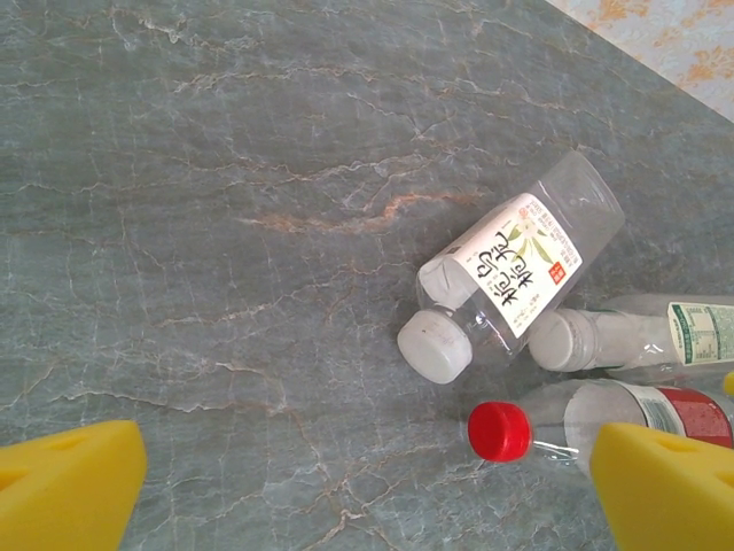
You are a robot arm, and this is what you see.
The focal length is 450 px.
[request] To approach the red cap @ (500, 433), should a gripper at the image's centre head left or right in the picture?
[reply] right
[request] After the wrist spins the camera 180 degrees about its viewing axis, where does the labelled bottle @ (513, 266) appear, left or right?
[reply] left
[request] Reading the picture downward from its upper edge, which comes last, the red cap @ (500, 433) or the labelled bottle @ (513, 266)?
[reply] the red cap
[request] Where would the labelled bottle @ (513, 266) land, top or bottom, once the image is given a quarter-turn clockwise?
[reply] bottom
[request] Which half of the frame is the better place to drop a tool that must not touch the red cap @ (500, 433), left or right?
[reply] left
